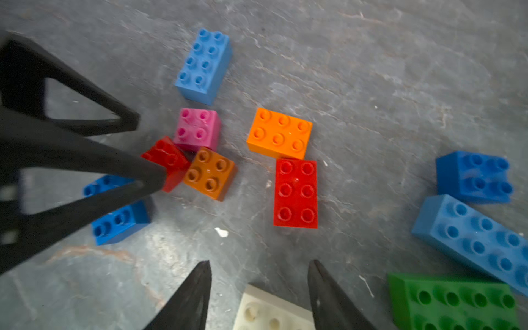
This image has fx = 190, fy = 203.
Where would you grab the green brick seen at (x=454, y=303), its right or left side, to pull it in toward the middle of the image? Left
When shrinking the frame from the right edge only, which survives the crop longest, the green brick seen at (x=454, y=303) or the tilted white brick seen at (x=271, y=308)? The tilted white brick
